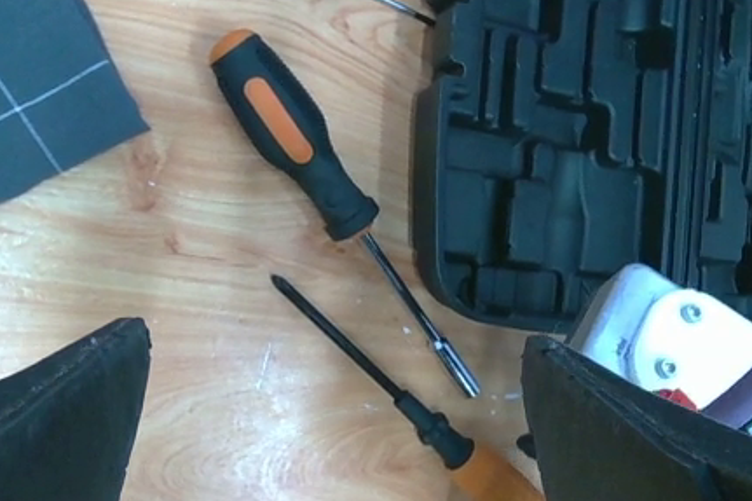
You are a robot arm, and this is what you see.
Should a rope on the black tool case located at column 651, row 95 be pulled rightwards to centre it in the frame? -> no
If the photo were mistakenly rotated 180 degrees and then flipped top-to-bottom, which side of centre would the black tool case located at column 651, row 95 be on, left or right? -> left
